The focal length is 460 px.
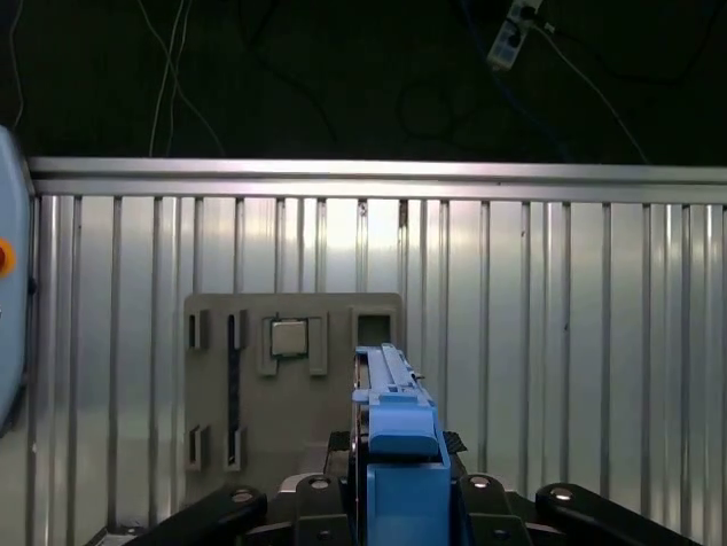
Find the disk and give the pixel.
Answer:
(393,387)

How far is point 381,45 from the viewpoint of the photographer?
4.187ft

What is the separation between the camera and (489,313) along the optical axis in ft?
1.458

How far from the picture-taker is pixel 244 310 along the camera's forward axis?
0.428 m

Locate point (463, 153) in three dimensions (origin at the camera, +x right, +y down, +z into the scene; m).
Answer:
(0.280, -0.334, 1.274)

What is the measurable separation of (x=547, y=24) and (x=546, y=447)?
1271mm

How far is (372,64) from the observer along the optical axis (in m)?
1.275

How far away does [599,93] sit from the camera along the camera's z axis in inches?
50.85

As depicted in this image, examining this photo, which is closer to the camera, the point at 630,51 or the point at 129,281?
the point at 129,281

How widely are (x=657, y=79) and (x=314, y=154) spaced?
1.004 m

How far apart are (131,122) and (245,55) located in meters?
0.373

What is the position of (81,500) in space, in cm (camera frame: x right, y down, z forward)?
(-27.4, 22.2, 43.4)

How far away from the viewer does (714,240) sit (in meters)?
0.448

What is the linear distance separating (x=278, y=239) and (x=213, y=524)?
1.205 ft

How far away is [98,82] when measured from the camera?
128.2 cm

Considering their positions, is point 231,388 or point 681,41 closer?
point 231,388

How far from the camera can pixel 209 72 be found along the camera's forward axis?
1.277 meters

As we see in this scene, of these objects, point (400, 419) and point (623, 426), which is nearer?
point (400, 419)
